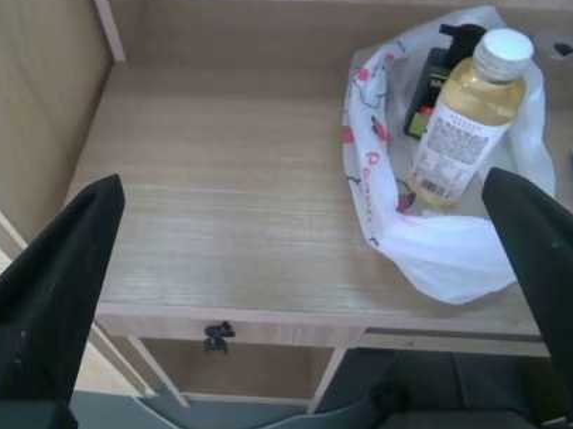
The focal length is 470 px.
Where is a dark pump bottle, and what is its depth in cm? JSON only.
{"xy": [466, 34], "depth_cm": 42.6}
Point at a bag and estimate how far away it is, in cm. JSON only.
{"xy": [445, 249], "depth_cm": 36.7}
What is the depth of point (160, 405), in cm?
102.2
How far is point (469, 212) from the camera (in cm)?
46.1
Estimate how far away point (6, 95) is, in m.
0.402
